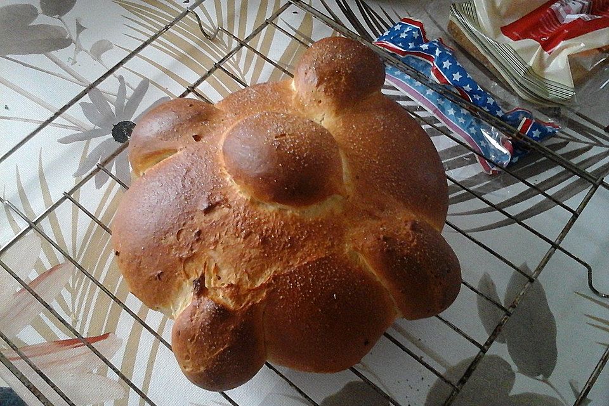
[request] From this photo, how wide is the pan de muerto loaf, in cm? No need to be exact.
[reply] 22 cm.
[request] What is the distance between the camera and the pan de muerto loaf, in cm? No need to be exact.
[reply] 52 cm.
